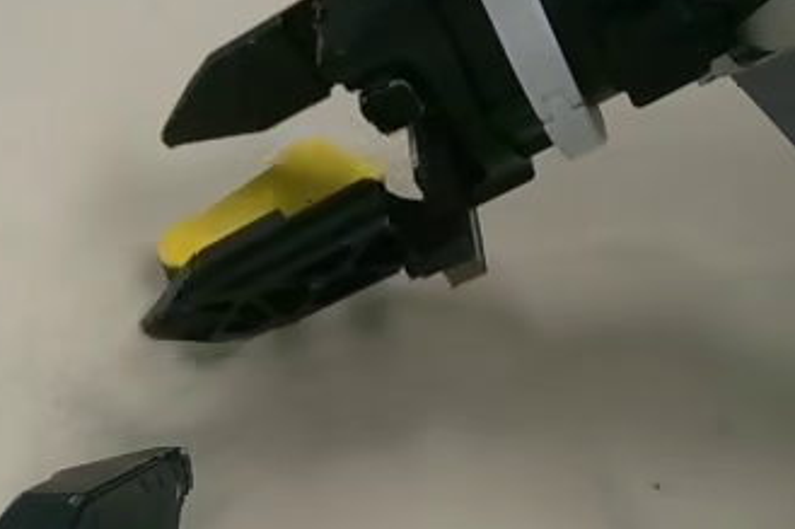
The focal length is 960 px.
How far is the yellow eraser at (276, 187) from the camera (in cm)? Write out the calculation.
True span ≈ 6.1 cm
Opposite edges: (159, 239), (352, 155)
Apparent span = √((352 − 159)² + (239 − 155)²) = 210 px
Depth = focal length × true span ÷ apparent span = 960 × 6.1 ÷ 210 = 27.9 cm
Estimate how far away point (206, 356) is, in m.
0.270
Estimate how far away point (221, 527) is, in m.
0.229
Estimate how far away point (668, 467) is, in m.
0.229
